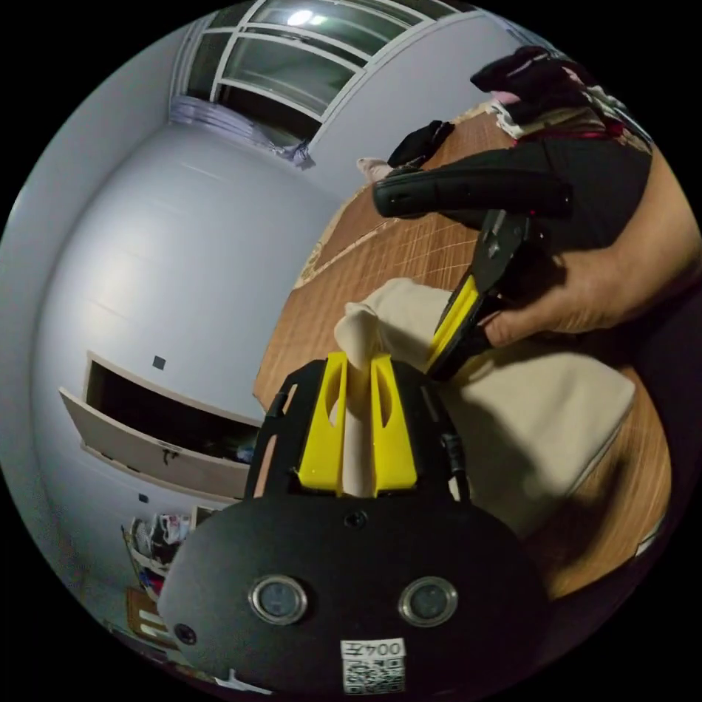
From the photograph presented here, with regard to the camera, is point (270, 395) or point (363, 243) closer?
point (363, 243)

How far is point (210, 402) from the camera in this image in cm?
198.4

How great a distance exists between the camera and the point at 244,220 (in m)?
2.07

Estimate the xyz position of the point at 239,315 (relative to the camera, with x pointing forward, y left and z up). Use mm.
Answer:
(2129, 1255, 397)

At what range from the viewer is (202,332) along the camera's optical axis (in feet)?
6.30

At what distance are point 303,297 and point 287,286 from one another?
119.0cm

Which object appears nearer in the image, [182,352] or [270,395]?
[270,395]

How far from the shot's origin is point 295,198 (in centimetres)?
237.5

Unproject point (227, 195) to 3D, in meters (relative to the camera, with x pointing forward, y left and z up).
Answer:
(1.902, 1.541, 1.941)

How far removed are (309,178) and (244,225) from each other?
122.6 cm

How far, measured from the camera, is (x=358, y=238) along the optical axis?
99.7 cm

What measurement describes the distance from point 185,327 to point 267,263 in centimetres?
119.9

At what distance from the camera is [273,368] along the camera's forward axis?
4.322 feet

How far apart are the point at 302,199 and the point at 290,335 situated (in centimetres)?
233.5

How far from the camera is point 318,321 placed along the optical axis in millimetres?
965

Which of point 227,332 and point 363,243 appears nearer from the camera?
point 363,243

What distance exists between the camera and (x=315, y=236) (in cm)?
255.5

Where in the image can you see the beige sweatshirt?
(536, 417)
